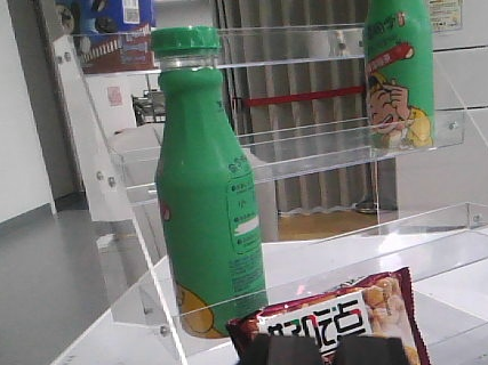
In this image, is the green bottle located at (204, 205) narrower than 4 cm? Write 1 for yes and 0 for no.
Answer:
0
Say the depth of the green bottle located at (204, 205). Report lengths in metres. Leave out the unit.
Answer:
0.364
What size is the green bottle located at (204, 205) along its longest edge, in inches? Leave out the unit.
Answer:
7.9
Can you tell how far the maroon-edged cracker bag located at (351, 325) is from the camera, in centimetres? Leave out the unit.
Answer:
38.6
